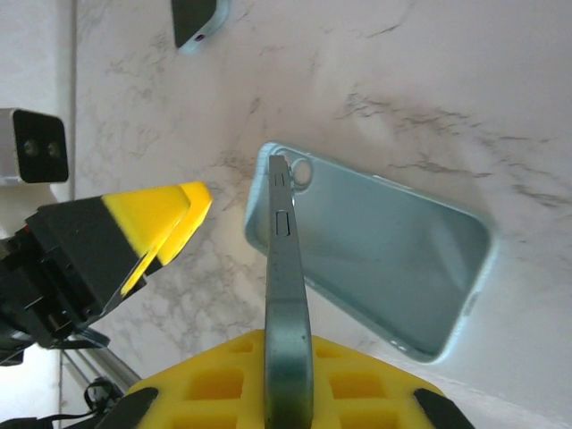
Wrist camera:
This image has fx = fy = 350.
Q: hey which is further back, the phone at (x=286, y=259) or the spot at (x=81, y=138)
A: the spot at (x=81, y=138)
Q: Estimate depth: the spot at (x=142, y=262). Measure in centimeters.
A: about 17.8 centimeters
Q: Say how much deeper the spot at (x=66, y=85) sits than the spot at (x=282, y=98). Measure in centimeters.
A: about 40.2 centimeters
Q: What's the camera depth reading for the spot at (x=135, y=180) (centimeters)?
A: about 40.6 centimeters
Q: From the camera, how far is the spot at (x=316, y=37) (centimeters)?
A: about 21.2 centimeters
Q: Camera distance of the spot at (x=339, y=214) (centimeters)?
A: about 20.1 centimeters
